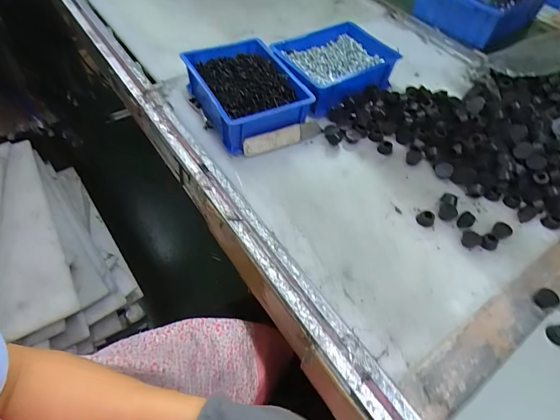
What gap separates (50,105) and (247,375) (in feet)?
3.226

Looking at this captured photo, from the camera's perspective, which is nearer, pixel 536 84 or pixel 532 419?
pixel 532 419

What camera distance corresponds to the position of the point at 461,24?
88.5 centimetres

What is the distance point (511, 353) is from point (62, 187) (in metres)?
1.157

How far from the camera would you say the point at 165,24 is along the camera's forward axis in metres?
0.947

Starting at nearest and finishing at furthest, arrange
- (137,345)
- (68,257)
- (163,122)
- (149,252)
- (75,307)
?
(137,345), (163,122), (75,307), (68,257), (149,252)

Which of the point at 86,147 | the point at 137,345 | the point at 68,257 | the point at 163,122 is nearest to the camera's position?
the point at 137,345

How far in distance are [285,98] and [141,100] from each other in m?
0.238

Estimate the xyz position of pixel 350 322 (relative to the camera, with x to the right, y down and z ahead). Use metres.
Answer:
(0.079, 0.126, 0.410)

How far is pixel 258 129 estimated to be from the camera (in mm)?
544

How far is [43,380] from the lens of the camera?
1.042ft

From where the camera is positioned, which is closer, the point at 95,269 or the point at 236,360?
the point at 236,360

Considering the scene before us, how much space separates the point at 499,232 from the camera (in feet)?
1.632

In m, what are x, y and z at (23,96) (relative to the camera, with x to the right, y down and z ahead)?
(-0.705, -0.312, 1.001)

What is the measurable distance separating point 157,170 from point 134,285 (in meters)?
0.379

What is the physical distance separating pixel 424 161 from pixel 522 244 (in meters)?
0.179

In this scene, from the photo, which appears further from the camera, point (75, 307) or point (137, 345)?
point (75, 307)

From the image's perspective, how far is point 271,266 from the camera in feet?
1.450

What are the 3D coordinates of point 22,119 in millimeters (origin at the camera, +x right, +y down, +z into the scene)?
(-715, -251, 1014)

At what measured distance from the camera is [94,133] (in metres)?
1.137

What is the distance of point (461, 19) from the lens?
0.873 m

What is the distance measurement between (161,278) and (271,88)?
3.413 ft

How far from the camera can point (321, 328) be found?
1.321ft
